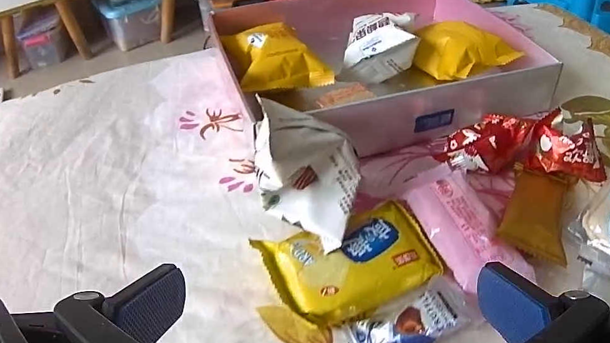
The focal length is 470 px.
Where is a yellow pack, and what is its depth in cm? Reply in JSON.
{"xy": [352, 265], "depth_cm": 22.8}
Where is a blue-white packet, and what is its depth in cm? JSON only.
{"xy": [401, 334], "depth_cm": 20.1}
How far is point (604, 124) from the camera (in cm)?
35.8
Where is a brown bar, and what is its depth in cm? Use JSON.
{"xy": [538, 216], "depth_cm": 24.6}
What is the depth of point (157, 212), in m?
0.283
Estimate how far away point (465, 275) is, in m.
0.220
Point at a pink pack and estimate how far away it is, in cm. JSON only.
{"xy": [464, 223], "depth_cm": 24.1}
